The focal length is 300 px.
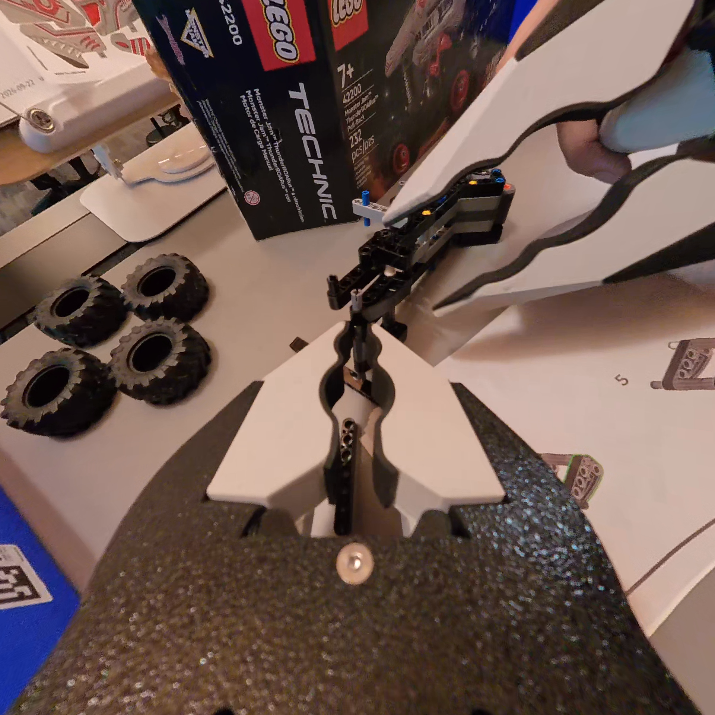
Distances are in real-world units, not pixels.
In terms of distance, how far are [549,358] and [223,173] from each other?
0.800 feet

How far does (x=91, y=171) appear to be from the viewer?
4.452 feet

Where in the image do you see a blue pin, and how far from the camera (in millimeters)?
(366,197), 201 millimeters

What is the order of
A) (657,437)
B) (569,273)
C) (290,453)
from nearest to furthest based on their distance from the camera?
(290,453) < (569,273) < (657,437)

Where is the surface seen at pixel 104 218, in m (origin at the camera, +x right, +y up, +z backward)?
(-0.260, 0.143, -0.308)

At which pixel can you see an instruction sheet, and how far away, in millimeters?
(580, 406), 151 millimeters

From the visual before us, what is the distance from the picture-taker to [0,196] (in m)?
1.799

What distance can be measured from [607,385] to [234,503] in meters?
0.175

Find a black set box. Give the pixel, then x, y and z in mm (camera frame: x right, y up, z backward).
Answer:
(278, 116), at (-49, 149, -185)

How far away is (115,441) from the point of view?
18.7cm

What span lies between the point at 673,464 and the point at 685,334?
0.075m

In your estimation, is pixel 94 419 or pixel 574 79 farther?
pixel 94 419

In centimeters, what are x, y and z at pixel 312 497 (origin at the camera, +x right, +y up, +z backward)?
(-1.0, -3.3, -7.0)

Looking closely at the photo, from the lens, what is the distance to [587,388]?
0.154 metres

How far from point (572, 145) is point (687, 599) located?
196 mm

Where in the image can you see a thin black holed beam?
(345,464)

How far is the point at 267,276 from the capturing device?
0.779 feet

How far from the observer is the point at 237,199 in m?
0.228

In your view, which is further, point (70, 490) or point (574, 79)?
point (70, 490)

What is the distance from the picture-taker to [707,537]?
121 millimetres

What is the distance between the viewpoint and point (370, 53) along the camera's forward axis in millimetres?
182

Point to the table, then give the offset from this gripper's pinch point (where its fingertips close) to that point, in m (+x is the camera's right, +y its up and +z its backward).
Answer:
(251, 270), offset (-0.086, 0.056, -0.090)
